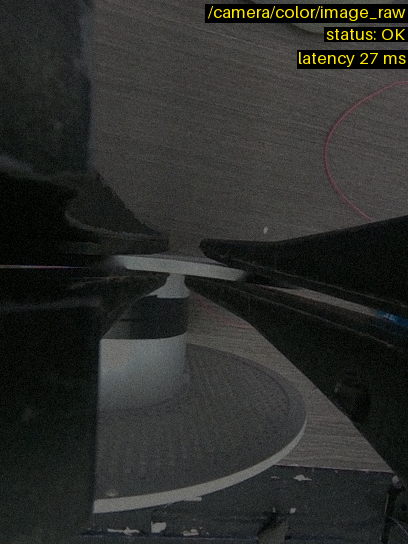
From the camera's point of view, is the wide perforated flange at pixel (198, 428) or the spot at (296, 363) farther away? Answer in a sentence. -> Given the spot at (296, 363) and the wide perforated flange at pixel (198, 428), the farther one from the lens is the wide perforated flange at pixel (198, 428).
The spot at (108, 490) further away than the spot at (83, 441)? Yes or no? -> yes
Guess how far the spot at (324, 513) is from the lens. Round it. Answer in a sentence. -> The camera's distance to the spot at (324, 513) comes out to 35 centimeters.
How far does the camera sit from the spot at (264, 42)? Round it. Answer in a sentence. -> The depth of the spot at (264, 42) is 31 centimeters.
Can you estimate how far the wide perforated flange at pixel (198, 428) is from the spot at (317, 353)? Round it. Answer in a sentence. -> The real-world distance between the spot at (317, 353) and the wide perforated flange at pixel (198, 428) is approximately 8 centimeters.
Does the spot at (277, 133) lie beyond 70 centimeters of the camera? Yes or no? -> no
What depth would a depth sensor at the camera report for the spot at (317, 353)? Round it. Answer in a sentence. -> The spot at (317, 353) has a depth from the camera of 9 centimeters.
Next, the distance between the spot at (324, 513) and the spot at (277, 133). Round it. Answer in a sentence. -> The real-world distance between the spot at (324, 513) and the spot at (277, 133) is approximately 32 centimeters.
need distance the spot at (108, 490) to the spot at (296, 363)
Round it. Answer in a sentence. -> From the spot at (108, 490) to the spot at (296, 363) it is 6 centimeters.
